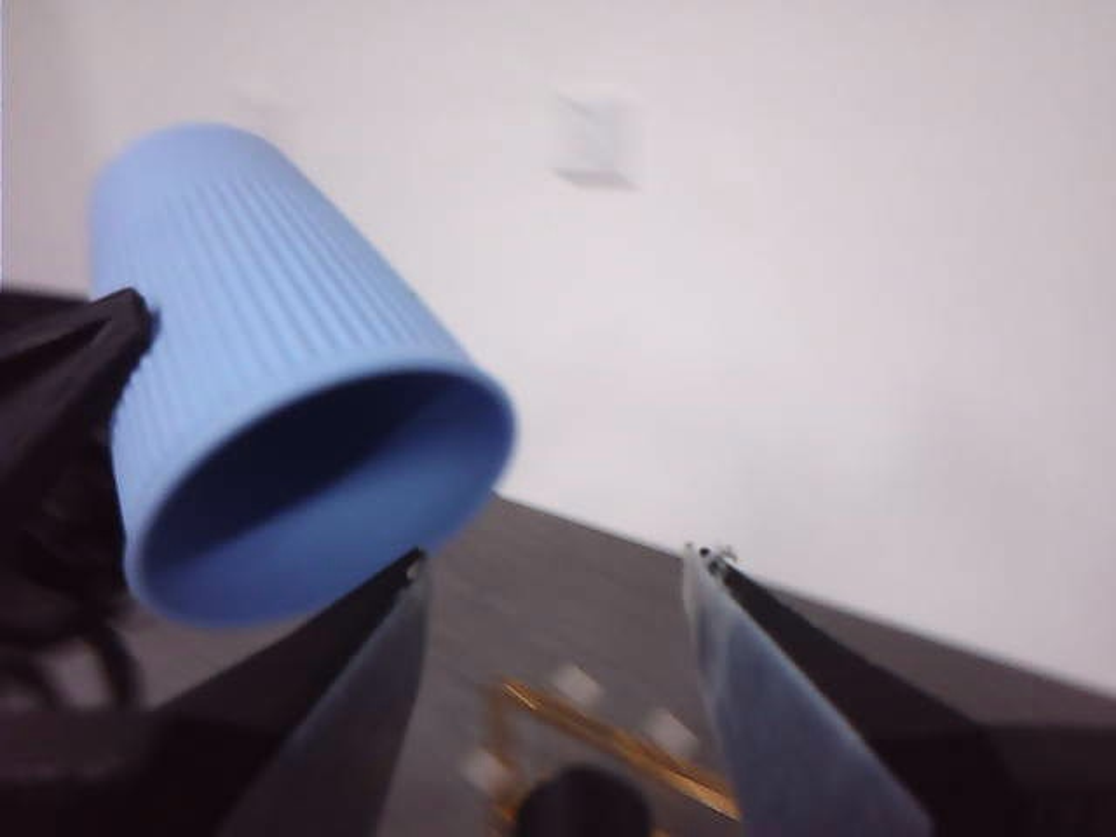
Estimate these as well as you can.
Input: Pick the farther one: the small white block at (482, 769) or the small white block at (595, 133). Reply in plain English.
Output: In terms of distance to the camera, between the small white block at (482, 769) and the small white block at (595, 133) the larger belongs to the small white block at (595, 133).
